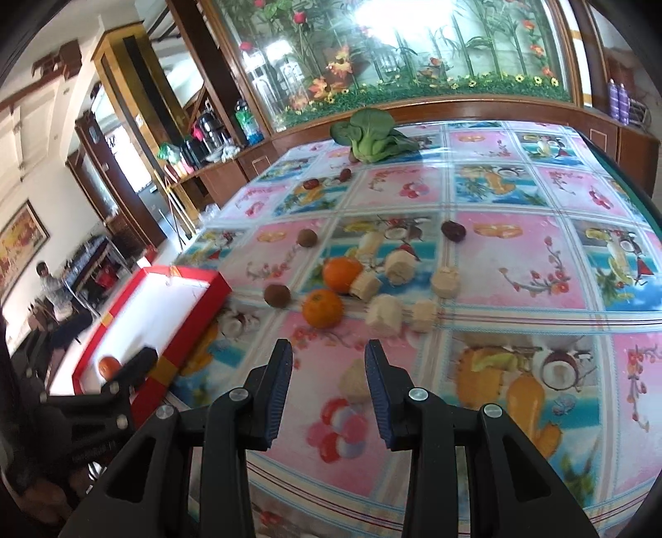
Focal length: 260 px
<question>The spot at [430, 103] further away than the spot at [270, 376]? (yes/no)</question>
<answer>yes</answer>
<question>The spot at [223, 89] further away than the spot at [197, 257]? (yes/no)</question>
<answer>yes</answer>
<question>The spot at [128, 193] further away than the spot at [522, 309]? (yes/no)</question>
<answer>yes</answer>
